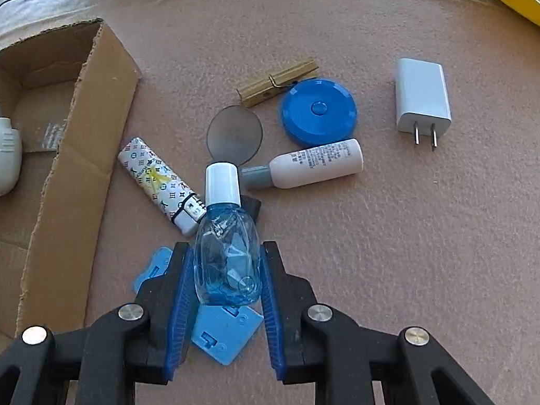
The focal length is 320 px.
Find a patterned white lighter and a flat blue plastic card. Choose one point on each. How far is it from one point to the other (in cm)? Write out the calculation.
Patterned white lighter: at (159, 183), depth ≈ 20.5 cm
Flat blue plastic card: at (218, 330), depth ≈ 16.4 cm
Offset across the image ≈ 9.0 cm
Depth offset = 20.5 - 16.4 = 4.1 cm
Distance = √(offset across the image² + depth offset²) = √(9.0² + 4.1²) = 9.9 cm
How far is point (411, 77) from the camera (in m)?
0.178
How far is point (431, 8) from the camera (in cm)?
22.3
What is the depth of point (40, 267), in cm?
14.8
